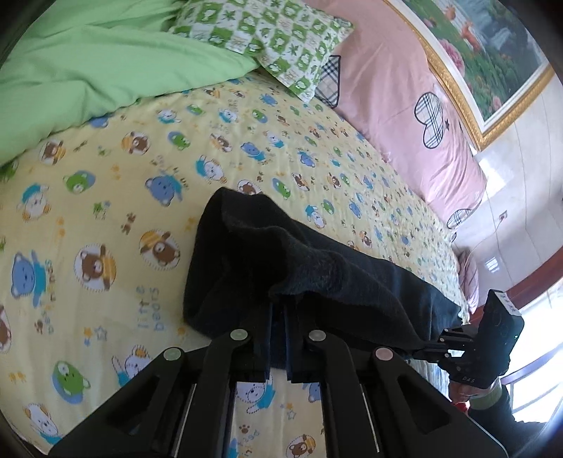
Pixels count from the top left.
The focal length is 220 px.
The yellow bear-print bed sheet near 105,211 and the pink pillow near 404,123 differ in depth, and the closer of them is the yellow bear-print bed sheet.
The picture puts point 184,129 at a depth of 8.1 inches.
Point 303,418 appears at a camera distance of 5.0 inches.
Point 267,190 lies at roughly 9.4 inches from the camera.
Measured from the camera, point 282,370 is 5.6 inches away.
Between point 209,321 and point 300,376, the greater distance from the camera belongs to point 209,321.
